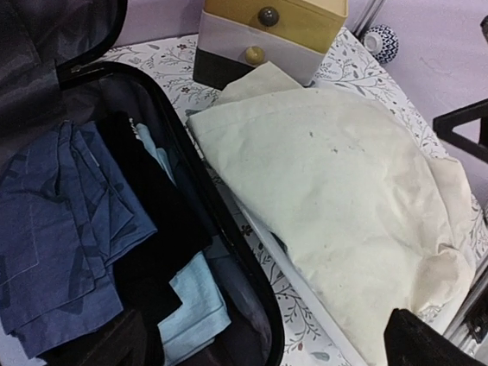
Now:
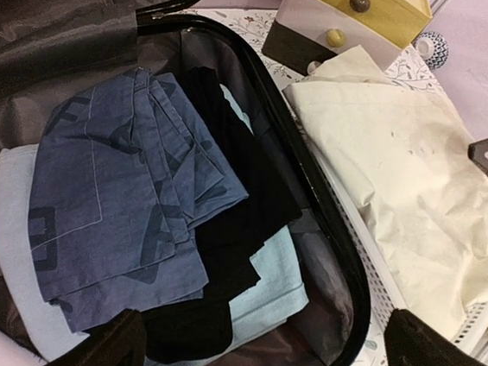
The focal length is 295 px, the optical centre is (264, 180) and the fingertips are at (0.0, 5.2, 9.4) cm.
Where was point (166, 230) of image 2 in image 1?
[87, 268]
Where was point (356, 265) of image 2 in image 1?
[265, 287]
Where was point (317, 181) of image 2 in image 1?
[220, 209]
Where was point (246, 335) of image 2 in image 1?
[177, 355]
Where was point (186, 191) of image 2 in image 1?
[102, 231]
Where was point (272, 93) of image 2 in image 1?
[177, 128]
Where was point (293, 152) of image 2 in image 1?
[195, 183]
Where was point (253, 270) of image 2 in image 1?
[175, 296]
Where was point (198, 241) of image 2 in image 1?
[115, 275]
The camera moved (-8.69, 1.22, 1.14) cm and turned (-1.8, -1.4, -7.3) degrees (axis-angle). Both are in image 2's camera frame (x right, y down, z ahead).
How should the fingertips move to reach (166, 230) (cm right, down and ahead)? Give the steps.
Match in image 1: (87, 268)
Lens distortion: too large to triangulate
Estimated depth ≈ 22.1 cm
Right of the camera ≈ -7.6 cm
Down from the camera ≈ 4.0 cm
From the fingertips = (right, down, depth) - fingertips = (-7.6, 4.0, 22.1) - (0.0, 5.2, 9.4) = (-7.6, -1.2, 12.7) cm
Between the fingers? no
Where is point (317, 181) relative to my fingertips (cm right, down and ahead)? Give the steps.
Match in image 1: (220, 209)
Lens distortion: small
Corrected for the turn = (220, 209) rotated by (1.8, 1.4, 7.3) degrees = (225, 194)
Shift in x = 225 - 317 = -92 px
Pixels from centre = 225 - 264 = -39 px
Depth = (focal length × move right - pixels from centre × move ahead) / shift = (295 × (-8.69) - (-39) × 1.14) / (-92) = (-2563.55 - (-44.46)) / (-92) = -2519.09 / (-92) = 27.4 cm
Right of the camera = (x - centre x) × depth / focal length = (317 - 264) × 27.4 / 295 = 4.9 cm
Down from the camera = (y - centre y) × depth / focal length = (181 - 180) × 27.4 / 295 = 0.1 cm
From the fingertips = (right, down, depth) - fingertips = (4.9, 0.1, 27.4) - (0.0, 5.2, 9.4) = (4.9, -5.1, 18.0) cm
Between the fingers? no
